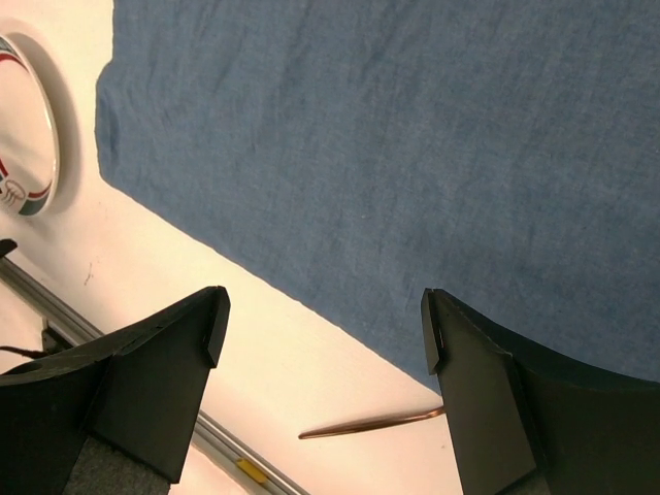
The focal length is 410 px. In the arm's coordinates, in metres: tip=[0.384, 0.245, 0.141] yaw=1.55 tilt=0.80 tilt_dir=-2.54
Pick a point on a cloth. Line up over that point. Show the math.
Cloth: at (372, 152)
Where the gripper would land: (429, 236)
Error right in the image ≈ -0.038 m
Error up in the image ≈ 0.049 m
Image right, in the arm's axes = (cos(yaw), sin(yaw)) = (cos(1.55), sin(1.55)) = (0.021, 1.000)
Image up, in the arm's axes = (-sin(yaw), cos(yaw)) = (-1.000, 0.021)
Move = error right × image right + error up × image up = -0.038 × (0.021, 1.000) + 0.049 × (-1.000, 0.021) = (-0.050, -0.037) m
Goal = tip + move = (0.384, 0.245) + (-0.050, -0.037) = (0.334, 0.208) m
Distance to move = √((-0.050)² + (-0.037)²) = 0.062 m
Lined up to begin with (within 0.02 m)? 0.062 ≥ 0.02, so no
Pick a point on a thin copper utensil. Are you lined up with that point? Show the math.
Thin copper utensil: at (393, 420)
Where the gripper would land: (429, 236)
Error right in the image ≈ -0.022 m
Error up in the image ≈ -0.143 m
Image right, in the arm's axes = (cos(yaw), sin(yaw)) = (cos(1.55), sin(1.55)) = (0.021, 1.000)
Image up, in the arm's axes = (-sin(yaw), cos(yaw)) = (-1.000, 0.021)
Move = error right × image right + error up × image up = -0.022 × (0.021, 1.000) + (-0.143) × (-1.000, 0.021) = (0.143, -0.025) m
Goal = tip + move = (0.384, 0.245) + (0.143, -0.025) = (0.527, 0.220) m
Distance to move = √(0.143² + (-0.025)²) = 0.145 m
Lined up (within 0.02 m)? 0.145 ≥ 0.02, so no
